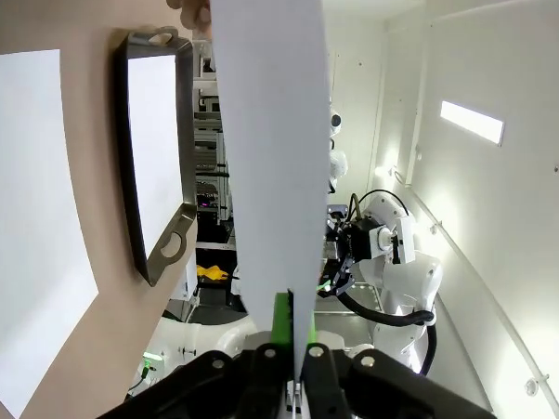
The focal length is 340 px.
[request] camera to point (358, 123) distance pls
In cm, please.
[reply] 476.5
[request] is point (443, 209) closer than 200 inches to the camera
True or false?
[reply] true
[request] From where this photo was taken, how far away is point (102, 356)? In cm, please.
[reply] 38.3
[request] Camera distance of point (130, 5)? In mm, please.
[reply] 382
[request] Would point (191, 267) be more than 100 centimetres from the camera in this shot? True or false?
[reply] true
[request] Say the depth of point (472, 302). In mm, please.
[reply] 2512
